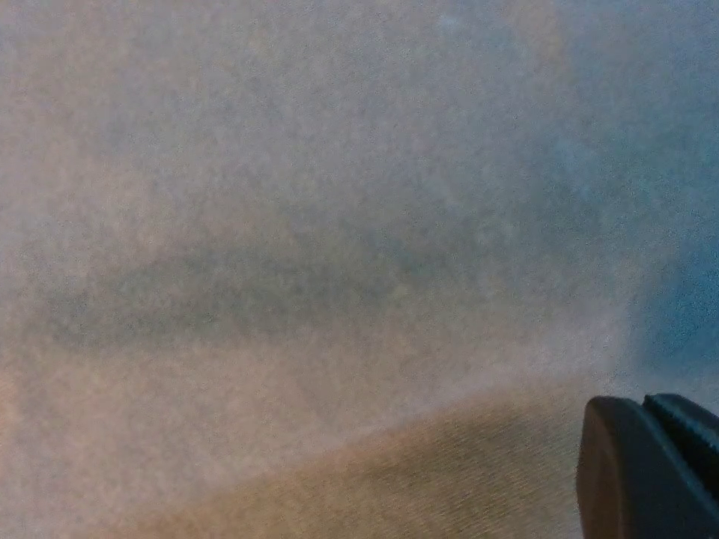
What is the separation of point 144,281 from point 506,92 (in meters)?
0.082

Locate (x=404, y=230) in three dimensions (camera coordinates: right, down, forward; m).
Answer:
(0.009, -0.008, 0.140)

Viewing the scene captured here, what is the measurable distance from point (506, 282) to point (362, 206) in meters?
0.035

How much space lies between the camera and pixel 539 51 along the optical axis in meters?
0.135

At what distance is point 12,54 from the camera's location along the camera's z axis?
128 millimetres

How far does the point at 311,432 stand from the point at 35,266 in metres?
0.066

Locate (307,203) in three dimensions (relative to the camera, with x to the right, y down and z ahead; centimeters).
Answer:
(-1.1, -1.3, 13.8)

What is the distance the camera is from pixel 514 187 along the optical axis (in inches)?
5.50

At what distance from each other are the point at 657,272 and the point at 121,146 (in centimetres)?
11.4

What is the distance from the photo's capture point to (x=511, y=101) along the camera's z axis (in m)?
0.136

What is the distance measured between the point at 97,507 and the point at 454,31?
4.89 inches

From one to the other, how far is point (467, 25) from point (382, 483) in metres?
0.098

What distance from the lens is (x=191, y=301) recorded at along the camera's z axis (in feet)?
0.460

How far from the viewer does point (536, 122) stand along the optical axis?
13.7 cm

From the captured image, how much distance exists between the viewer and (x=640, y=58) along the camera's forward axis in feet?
0.450

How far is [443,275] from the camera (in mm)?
143

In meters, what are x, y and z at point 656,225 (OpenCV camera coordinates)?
(0.063, -0.009, 0.144)

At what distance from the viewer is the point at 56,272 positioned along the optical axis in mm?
137
